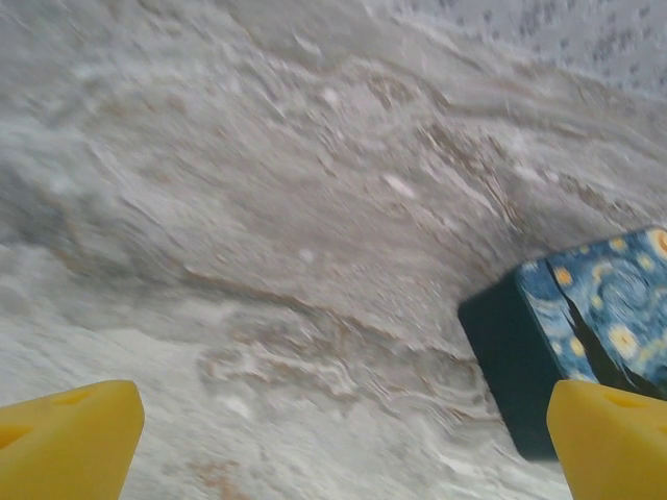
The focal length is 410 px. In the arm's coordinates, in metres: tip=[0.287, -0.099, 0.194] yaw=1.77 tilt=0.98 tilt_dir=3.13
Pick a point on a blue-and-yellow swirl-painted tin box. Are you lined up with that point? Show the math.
Blue-and-yellow swirl-painted tin box: at (594, 313)
Where the gripper would land, going straight down: (255, 447)
Gap right in the image: about 0.205 m
Gap up in the image: about 0.079 m
Image right, in the arm's axes = (cos(yaw), sin(yaw)) = (cos(1.77), sin(1.77)) = (-0.198, 0.980)
Image up, in the arm's axes = (-sin(yaw), cos(yaw)) = (-0.980, -0.198)
Move = gap right * image right + gap up * image up = 0.205 * (-0.198, 0.980) + 0.079 * (-0.980, -0.198) = (-0.118, 0.185) m
Target = tip + move = (0.287, -0.099) + (-0.118, 0.185) = (0.169, 0.086) m
Length of the move = sqrt((-0.118)^2 + 0.185^2) = 0.219 m
Lined up (within 0.02 m)? 0.219 >= 0.02, so no
